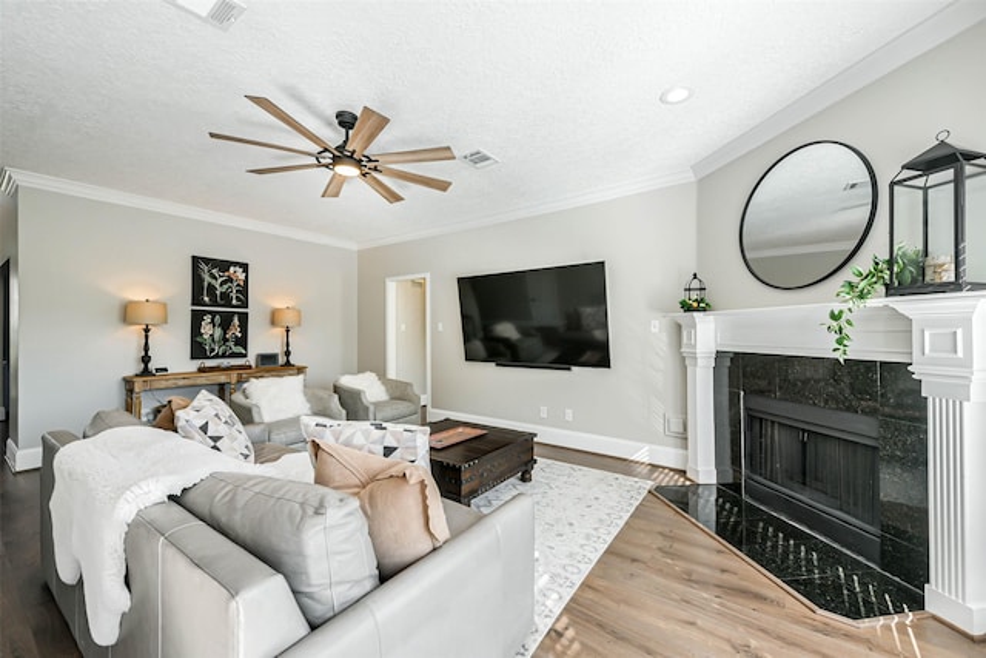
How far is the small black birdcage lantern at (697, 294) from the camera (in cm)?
343.7
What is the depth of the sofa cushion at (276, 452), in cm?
267.9
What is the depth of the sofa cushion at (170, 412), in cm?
239.1
